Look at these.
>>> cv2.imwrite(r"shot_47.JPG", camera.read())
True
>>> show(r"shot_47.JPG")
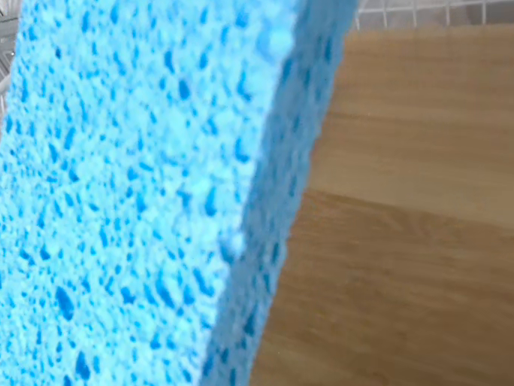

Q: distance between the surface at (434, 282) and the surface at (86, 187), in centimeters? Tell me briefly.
Roughly 10.9 centimetres in a straight line.

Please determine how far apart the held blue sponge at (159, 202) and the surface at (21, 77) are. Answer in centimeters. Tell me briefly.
I get 4.9 centimetres.

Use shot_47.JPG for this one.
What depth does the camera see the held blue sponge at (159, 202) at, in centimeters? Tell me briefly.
8.3 centimetres or so.

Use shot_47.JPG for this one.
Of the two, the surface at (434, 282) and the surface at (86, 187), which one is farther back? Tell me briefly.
The farther one is the surface at (434, 282).

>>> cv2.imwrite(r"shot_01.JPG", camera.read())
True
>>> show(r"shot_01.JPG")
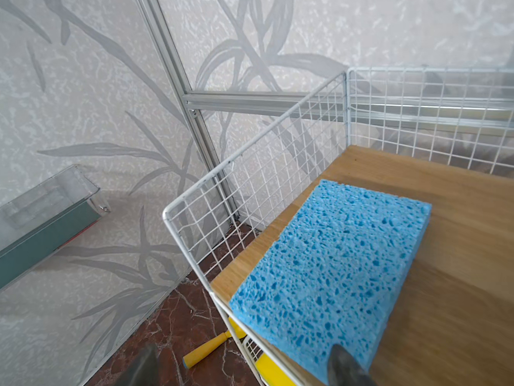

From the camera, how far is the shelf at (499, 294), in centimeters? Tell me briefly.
I'd estimate 14.1 centimetres.

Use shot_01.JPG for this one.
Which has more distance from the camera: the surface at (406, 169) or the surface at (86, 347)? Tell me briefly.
The surface at (86, 347), I'd say.

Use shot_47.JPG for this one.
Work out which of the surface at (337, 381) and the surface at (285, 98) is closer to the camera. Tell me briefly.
It's the surface at (285, 98).

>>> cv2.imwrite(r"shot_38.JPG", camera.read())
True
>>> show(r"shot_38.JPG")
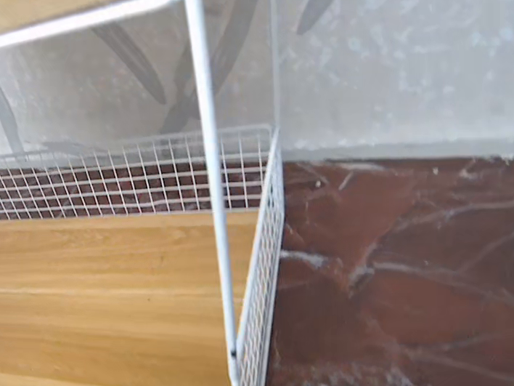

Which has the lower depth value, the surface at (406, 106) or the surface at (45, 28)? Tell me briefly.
It's the surface at (45, 28).

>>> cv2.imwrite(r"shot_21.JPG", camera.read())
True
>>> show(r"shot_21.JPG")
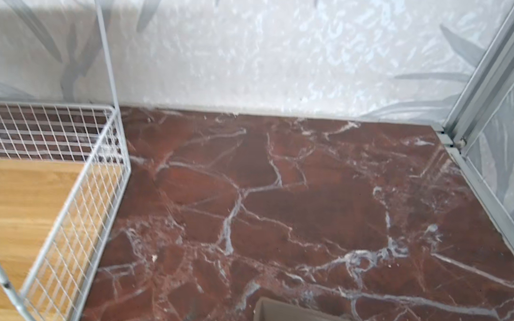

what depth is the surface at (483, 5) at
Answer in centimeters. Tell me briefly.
It's about 44.8 centimetres away.

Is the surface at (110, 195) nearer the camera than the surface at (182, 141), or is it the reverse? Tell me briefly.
the surface at (110, 195)

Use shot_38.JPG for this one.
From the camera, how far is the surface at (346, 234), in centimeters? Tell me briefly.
41.9 centimetres or so.

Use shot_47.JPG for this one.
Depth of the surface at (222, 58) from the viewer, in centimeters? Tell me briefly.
Depth: 8.0 centimetres.

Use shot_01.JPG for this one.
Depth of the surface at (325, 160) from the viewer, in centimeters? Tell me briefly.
About 53.0 centimetres.

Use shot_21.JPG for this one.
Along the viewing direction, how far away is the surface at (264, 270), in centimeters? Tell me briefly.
29.0 centimetres or so.

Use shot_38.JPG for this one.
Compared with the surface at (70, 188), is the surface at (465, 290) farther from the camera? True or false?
False

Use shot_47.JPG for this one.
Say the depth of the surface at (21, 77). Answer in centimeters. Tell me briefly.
Estimated at 10.6 centimetres.

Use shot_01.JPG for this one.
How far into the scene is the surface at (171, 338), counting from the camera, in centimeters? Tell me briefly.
Maybe 61.0 centimetres.

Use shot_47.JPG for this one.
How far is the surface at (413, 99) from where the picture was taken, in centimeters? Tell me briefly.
About 22.4 centimetres.

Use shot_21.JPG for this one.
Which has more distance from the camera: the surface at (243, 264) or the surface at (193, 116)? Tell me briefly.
The surface at (193, 116) lies farther out.

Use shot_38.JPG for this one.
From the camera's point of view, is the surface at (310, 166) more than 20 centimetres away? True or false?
True

